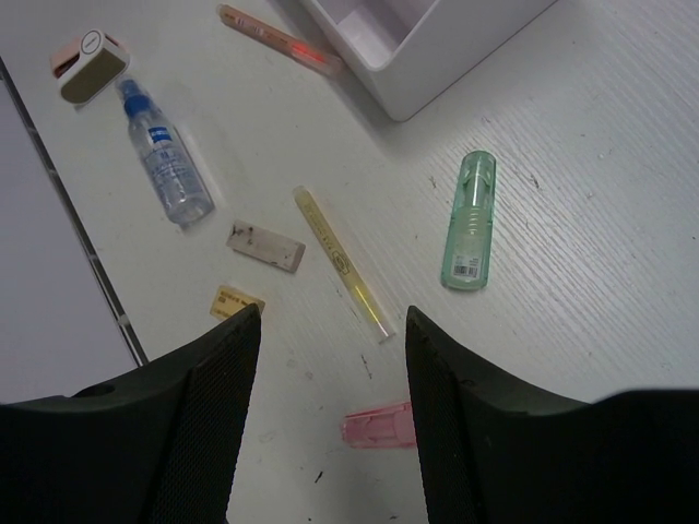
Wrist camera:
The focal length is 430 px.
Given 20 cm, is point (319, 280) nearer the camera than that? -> No
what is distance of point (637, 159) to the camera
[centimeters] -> Approx. 24.2 cm
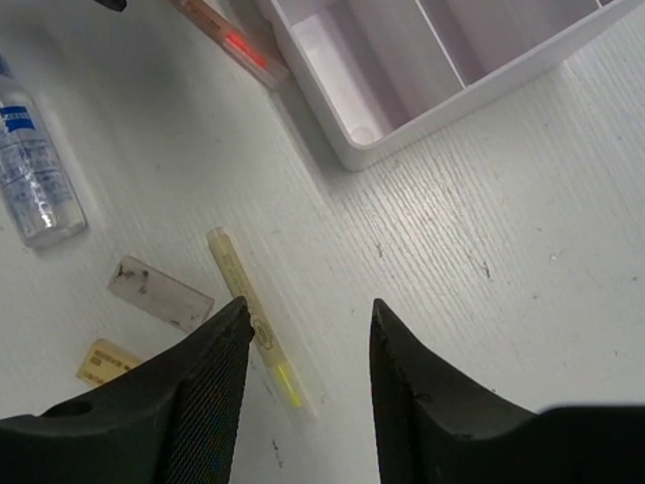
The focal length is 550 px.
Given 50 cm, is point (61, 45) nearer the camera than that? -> Yes
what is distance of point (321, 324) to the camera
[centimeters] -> Approx. 30.3 cm
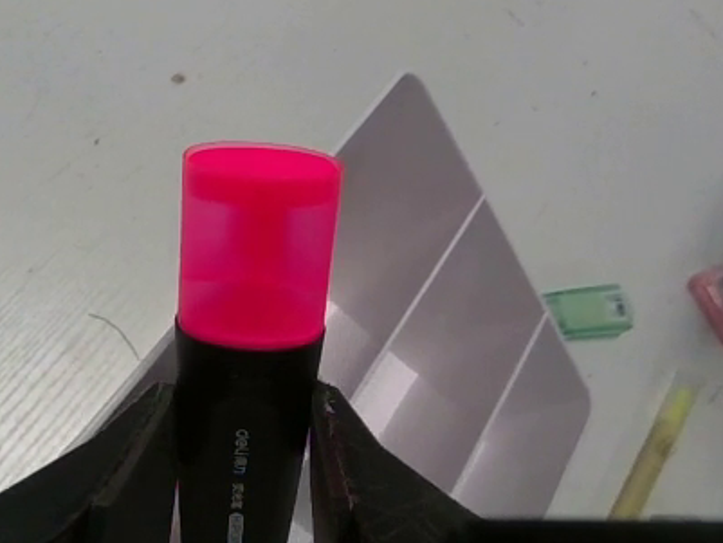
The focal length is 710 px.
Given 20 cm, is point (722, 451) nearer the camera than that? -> No
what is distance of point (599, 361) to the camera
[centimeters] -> Approx. 39.8 cm
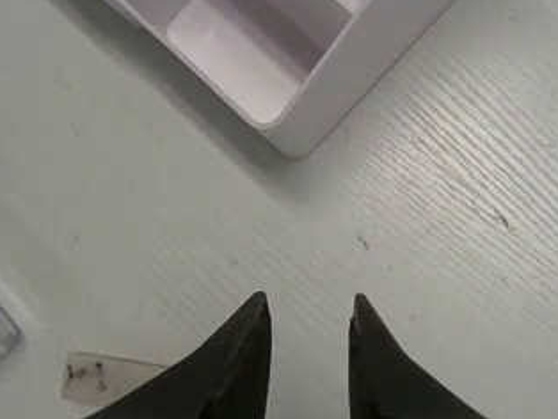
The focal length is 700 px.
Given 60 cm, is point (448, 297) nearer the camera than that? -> Yes
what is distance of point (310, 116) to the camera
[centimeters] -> Approx. 26.6 cm
